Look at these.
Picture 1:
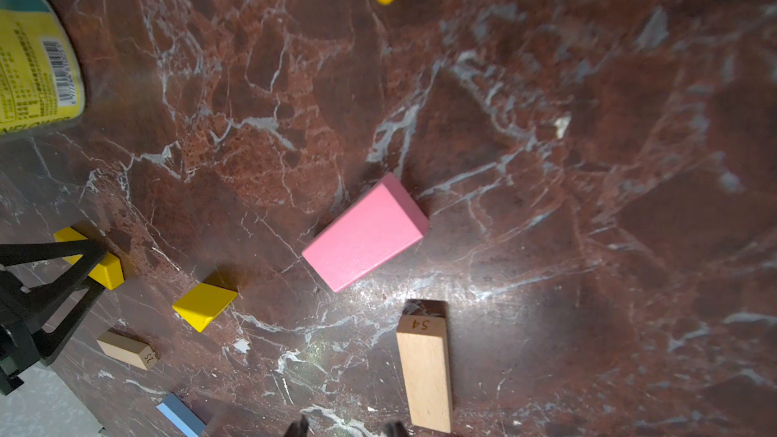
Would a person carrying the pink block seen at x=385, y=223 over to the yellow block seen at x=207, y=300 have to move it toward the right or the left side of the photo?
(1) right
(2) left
(2) left
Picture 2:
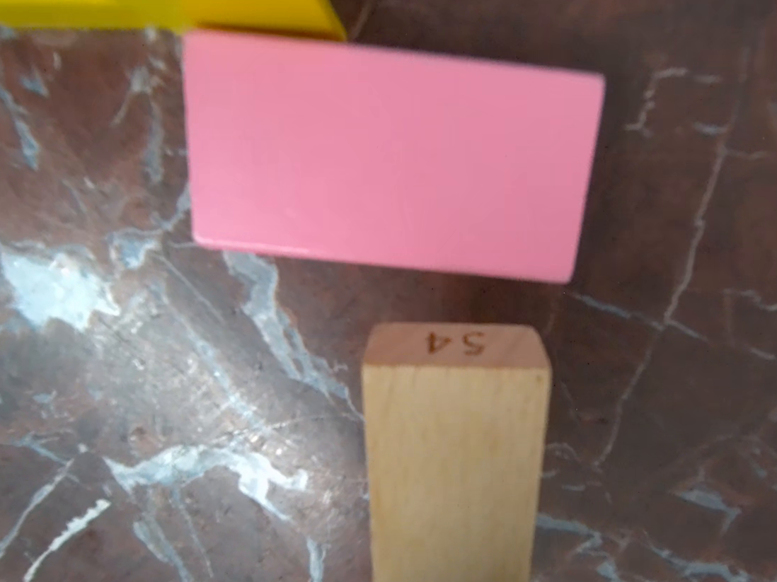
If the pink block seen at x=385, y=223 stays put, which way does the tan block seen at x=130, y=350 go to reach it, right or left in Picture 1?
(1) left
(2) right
(2) right
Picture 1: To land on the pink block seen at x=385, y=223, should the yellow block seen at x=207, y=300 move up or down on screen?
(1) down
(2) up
(2) up
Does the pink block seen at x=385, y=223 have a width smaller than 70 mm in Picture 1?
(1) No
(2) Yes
(2) Yes
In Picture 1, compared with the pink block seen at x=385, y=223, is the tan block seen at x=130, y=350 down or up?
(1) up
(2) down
(2) down
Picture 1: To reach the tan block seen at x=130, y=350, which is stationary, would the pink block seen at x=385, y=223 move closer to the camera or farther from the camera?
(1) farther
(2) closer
(1) farther
